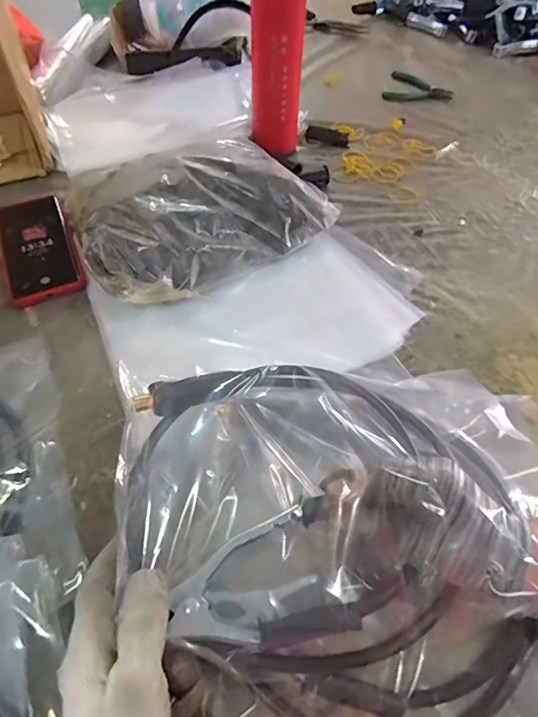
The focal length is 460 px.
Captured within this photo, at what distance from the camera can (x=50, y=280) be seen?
19.38 inches

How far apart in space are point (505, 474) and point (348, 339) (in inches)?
7.10

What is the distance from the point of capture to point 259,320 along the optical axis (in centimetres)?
47.5

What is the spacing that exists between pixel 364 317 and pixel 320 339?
5.4 cm

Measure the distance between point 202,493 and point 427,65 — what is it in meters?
0.92

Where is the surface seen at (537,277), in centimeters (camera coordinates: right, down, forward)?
(30.8, -9.3, 52.3)

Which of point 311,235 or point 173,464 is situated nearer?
point 173,464

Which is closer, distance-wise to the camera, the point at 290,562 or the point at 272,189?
the point at 290,562

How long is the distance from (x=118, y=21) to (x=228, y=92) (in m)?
0.30

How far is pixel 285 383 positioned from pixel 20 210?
0.41m

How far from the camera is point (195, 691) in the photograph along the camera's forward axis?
10.13 inches

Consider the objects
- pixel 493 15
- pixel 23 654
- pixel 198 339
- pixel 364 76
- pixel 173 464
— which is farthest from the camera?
pixel 493 15

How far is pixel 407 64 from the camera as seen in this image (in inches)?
33.97

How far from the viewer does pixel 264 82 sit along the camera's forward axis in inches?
22.91

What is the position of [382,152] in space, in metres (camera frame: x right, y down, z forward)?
(0.165, -0.301, 0.668)

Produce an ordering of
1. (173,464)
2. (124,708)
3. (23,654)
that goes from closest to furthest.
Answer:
(124,708) < (23,654) < (173,464)

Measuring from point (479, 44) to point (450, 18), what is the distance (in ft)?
0.34

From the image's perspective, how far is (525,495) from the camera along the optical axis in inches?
14.04

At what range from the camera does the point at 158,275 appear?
1.482 ft

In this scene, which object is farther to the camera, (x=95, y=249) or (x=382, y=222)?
(x=382, y=222)

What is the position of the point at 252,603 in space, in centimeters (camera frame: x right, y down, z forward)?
(-1.1, 15.8, 29.6)

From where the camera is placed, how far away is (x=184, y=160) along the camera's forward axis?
1.670 feet

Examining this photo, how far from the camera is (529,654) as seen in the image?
0.997 feet
